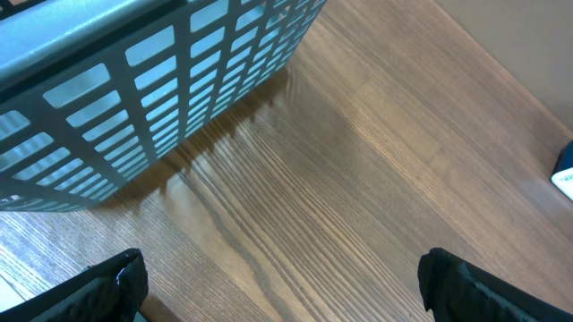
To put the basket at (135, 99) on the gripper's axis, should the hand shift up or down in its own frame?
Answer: up
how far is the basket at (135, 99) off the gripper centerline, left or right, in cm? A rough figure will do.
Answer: 9 cm to the left
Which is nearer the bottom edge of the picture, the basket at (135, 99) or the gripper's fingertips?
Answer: the gripper's fingertips
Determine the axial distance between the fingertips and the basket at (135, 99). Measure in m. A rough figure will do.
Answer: 0.10 m
